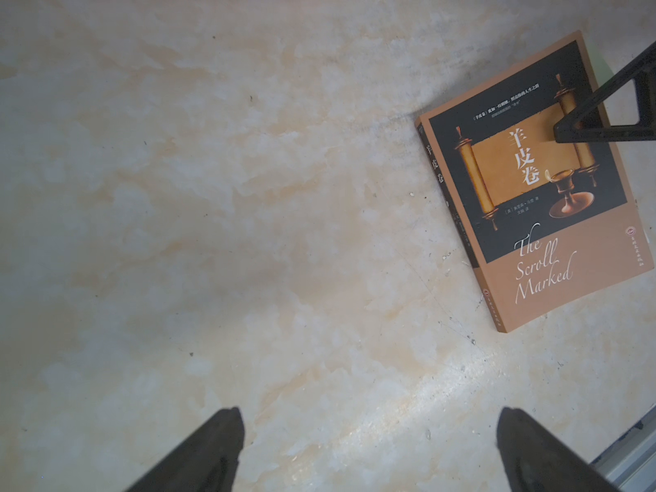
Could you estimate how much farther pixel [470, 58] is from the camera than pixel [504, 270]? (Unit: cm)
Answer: 4.3 centimeters, approximately.
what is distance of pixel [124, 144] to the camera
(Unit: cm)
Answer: 21.6 centimeters or so.
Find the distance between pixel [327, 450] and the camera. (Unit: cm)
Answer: It's roughly 20.9 centimeters from the lens.
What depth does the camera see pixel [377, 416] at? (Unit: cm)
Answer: The camera is 21.7 centimeters from pixel [377, 416].
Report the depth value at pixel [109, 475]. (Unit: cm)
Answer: 18.8 centimeters or so.
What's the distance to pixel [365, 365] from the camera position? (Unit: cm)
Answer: It's roughly 22.1 centimeters from the lens.
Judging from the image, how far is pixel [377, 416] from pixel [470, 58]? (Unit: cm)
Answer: About 33.8 centimeters apart.
